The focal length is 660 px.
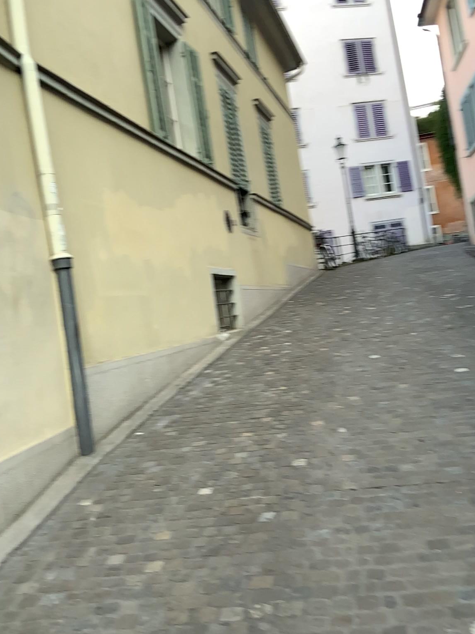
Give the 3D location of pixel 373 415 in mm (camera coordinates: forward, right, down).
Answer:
(4724, 965, 696)

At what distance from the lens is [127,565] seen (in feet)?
10.1

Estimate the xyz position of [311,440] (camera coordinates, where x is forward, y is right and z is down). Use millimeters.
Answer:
(4403, 487, 810)

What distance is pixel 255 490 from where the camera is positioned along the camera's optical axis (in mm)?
3712

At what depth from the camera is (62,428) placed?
178 inches

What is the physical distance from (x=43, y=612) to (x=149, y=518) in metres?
0.83

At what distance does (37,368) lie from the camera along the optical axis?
14.1 feet

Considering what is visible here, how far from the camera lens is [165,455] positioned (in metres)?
4.50

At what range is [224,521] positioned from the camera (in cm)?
338

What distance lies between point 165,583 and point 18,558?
0.88 meters

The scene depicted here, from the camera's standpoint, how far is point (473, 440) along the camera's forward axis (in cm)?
400

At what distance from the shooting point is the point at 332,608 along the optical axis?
252cm

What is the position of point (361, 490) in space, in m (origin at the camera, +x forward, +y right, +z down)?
(3.53, 0.65, 0.91)

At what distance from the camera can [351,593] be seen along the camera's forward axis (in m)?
2.61
